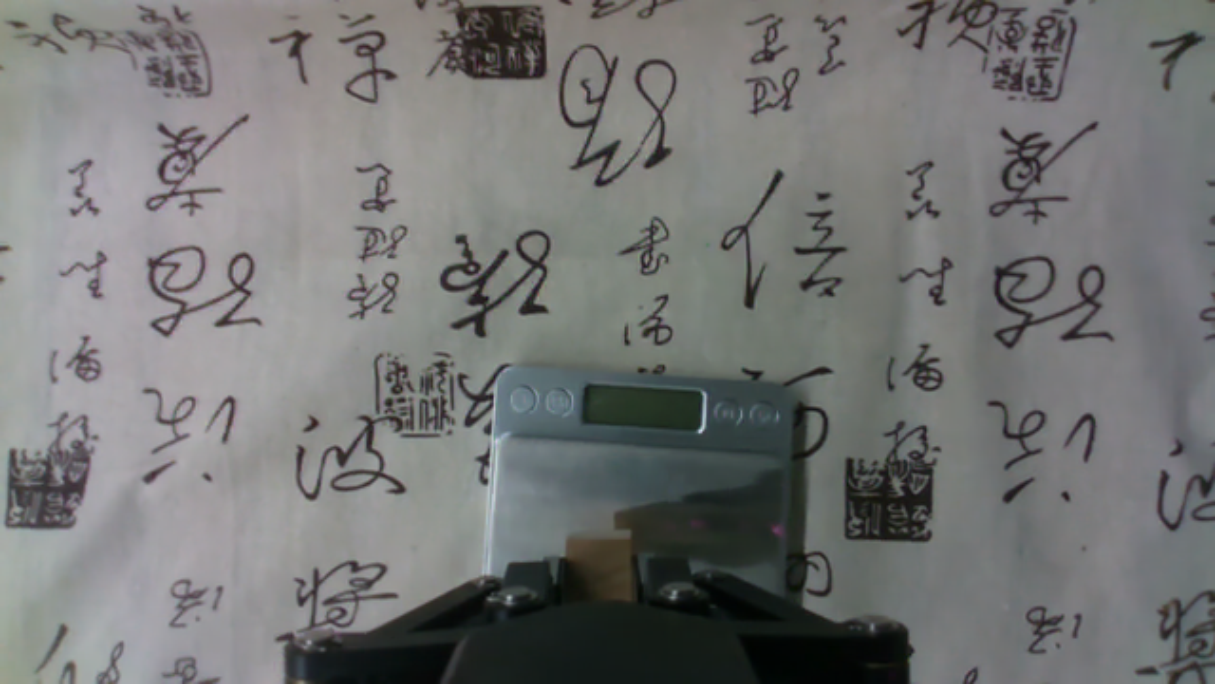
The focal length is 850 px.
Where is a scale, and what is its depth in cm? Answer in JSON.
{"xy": [648, 456], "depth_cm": 29.3}
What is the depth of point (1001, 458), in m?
0.301
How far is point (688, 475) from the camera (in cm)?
29.2
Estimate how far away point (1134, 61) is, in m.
0.301
